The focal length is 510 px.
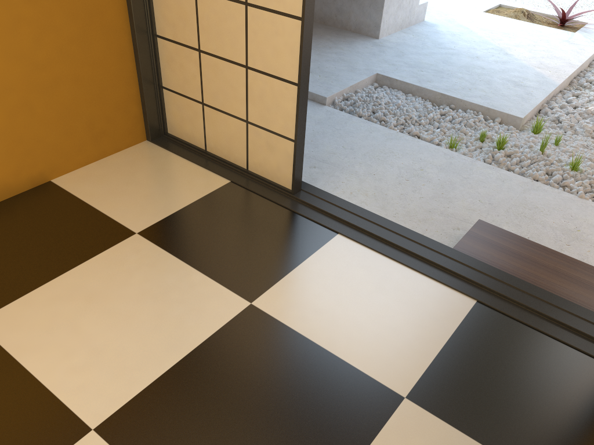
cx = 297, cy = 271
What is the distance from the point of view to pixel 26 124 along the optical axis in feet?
7.51

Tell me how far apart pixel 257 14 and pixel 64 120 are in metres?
1.05

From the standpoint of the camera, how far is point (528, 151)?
330 centimetres

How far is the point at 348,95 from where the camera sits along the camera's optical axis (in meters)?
3.83

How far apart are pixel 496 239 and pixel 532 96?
2112 millimetres

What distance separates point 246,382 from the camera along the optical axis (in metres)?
1.66

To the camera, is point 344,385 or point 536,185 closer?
point 344,385

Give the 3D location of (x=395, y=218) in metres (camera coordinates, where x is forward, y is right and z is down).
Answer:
(2.66, 0.51, -0.27)

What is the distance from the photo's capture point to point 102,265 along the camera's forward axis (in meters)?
2.06

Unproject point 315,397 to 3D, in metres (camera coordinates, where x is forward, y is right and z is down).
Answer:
(1.64, 0.06, 0.40)

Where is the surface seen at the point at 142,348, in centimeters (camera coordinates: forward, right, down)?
(175, -53, 27)

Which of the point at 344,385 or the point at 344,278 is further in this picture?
the point at 344,278

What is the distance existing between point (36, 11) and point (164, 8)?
57 cm

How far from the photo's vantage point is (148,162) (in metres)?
2.69

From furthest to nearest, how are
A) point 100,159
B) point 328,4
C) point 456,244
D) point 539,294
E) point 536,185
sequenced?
point 328,4 > point 536,185 > point 100,159 > point 456,244 > point 539,294

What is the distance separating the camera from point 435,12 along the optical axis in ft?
18.5

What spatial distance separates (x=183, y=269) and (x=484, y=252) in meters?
1.33

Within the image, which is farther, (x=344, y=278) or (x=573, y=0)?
(x=573, y=0)

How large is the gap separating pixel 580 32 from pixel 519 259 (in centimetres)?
442

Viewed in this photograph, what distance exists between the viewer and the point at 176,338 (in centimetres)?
179

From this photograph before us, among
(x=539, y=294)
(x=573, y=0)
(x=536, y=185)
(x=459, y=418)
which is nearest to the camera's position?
(x=459, y=418)

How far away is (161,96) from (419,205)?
1.51 metres

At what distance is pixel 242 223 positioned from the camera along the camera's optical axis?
233 centimetres
